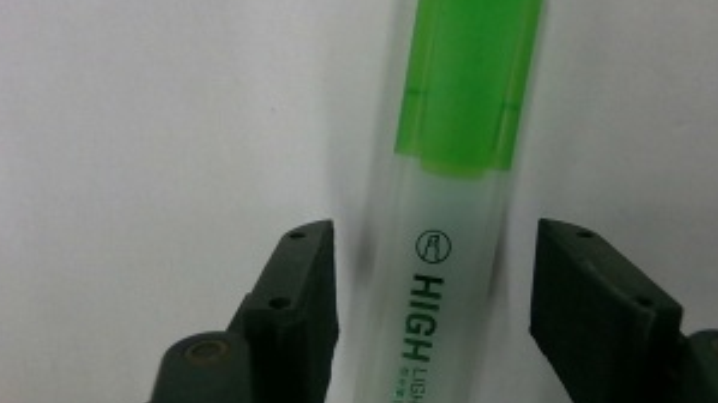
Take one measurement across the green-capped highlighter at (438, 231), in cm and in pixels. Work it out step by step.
Real size ~ 2.5 cm
Edge pixels: (384, 222), (495, 241)
Size in pixels = sqrt((495 - 384)**2 + (241 - 222)**2) = 113 px
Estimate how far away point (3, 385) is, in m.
0.137
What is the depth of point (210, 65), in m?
0.118
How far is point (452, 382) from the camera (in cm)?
11.6
